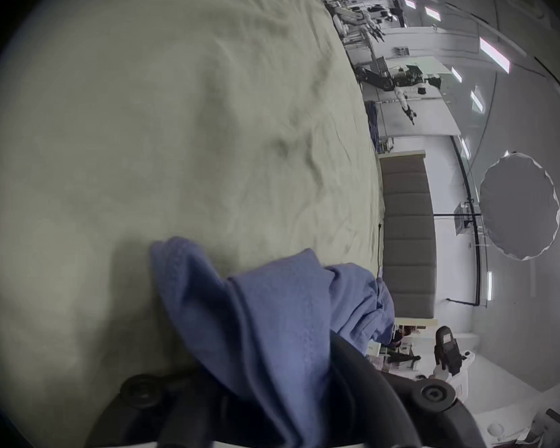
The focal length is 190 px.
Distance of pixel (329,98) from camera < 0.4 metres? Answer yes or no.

Yes.

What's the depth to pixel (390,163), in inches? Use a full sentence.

From the viewpoint of this photo, pixel (390,163) is 48.4 inches away.

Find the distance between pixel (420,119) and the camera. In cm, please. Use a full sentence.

From the viewpoint of this photo, pixel (420,119) is 224.6 centimetres away.

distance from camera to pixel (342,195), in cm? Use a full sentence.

The z-distance from the camera to pixel (342,195) is 24.6 centimetres.

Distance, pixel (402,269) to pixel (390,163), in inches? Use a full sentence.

A string stretched from pixel (402,269) to pixel (390,163) would measure 30.6 inches.

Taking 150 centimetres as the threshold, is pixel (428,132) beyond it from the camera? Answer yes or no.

Yes.

